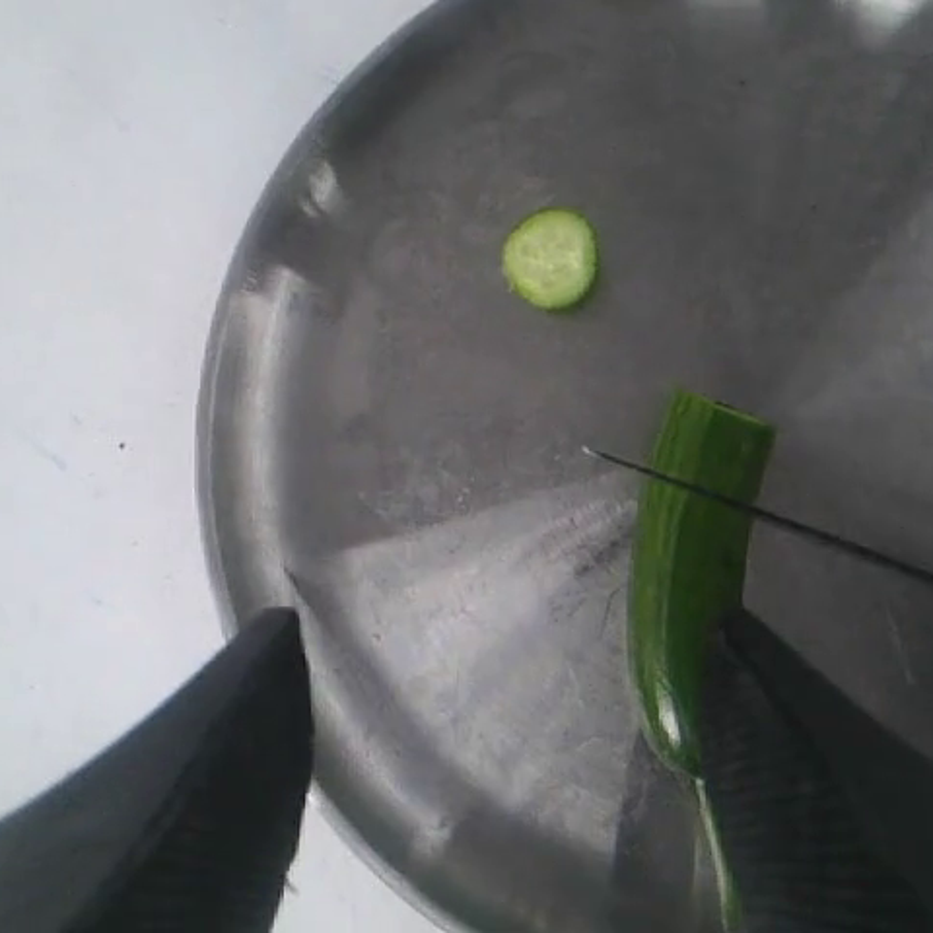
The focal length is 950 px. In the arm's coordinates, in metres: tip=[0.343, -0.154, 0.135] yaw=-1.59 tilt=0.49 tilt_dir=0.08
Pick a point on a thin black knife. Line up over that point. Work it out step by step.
Thin black knife: at (757, 514)
Where the gripper would land: (521, 618)
Gap right in the picture ≈ 0.055 m
Gap up in the picture ≈ 0.025 m
Picture right, in the arm's axes = (cos(yaw), sin(yaw)) = (cos(-1.59), sin(-1.59)) = (-0.019, -1.000)
Picture up, in the arm's axes = (-sin(yaw), cos(yaw)) = (1.000, -0.019)
Move = gap right × picture right + gap up × picture up = 0.055 × (-0.019, -1.000) + 0.025 × (1.000, -0.019) = (0.024, -0.055) m
Goal = tip + move = (0.343, -0.154) + (0.024, -0.055) = (0.367, -0.209) m
Distance to move = √(0.024² + (-0.055)²) = 0.060 m
Lined up before moving (within 0.02 m)? 0.060 ≥ 0.02, so no
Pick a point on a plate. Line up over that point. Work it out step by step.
Plate: at (848, 203)
Where the gripper would land: (521, 618)
Gap right in the picture ≈ 0.079 m
Gap up in the picture ≈ 0.102 m
Picture right, in the arm's axes = (cos(yaw), sin(yaw)) = (cos(-1.59), sin(-1.59)) = (-0.019, -1.000)
Picture up, in the arm's axes = (-sin(yaw), cos(yaw)) = (1.000, -0.019)
Move = gap right × picture right + gap up × picture up = 0.079 × (-0.019, -1.000) + 0.102 × (1.000, -0.019) = (0.100, -0.081) m
Goal = tip + move = (0.343, -0.154) + (0.100, -0.081) = (0.443, -0.235) m
Distance to move = √(0.100² + (-0.081)²) = 0.129 m
Lined up before moving (within 0.02 m)? 0.129 ≥ 0.02, so no
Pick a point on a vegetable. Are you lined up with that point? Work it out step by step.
Vegetable: at (692, 539)
Where the gripper would land: (521, 618)
Gap right in the picture ≈ 0.037 m
Gap up in the picture ≈ 0.019 m
Picture right, in the arm's axes = (cos(yaw), sin(yaw)) = (cos(-1.59), sin(-1.59)) = (-0.019, -1.000)
Picture up, in the arm's axes = (-sin(yaw), cos(yaw)) = (1.000, -0.019)
Move = gap right × picture right + gap up × picture up = 0.037 × (-0.019, -1.000) + 0.019 × (1.000, -0.019) = (0.018, -0.037) m
Goal = tip + move = (0.343, -0.154) + (0.018, -0.037) = (0.361, -0.191) m
Distance to move = √(0.018² + (-0.037)²) = 0.041 m
Lined up (within 0.02 m)? 0.041 ≥ 0.02, so no
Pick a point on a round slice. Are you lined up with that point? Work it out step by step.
Round slice: at (549, 251)
Where the gripper would land: (521, 618)
Gap right in the picture ≈ 0.006 m
Gap up in the picture ≈ 0.088 m
Picture right, in the arm's axes = (cos(yaw), sin(yaw)) = (cos(-1.59), sin(-1.59)) = (-0.019, -1.000)
Picture up, in the arm's axes = (-sin(yaw), cos(yaw)) = (1.000, -0.019)
Move = gap right × picture right + gap up × picture up = 0.006 × (-0.019, -1.000) + 0.088 × (1.000, -0.019) = (0.088, -0.008) m
Goal = tip + move = (0.343, -0.154) + (0.088, -0.008) = (0.431, -0.162) m
Distance to move = √(0.088² + (-0.008)²) = 0.088 m
Lined up (within 0.02 m)? 0.088 ≥ 0.02, so no
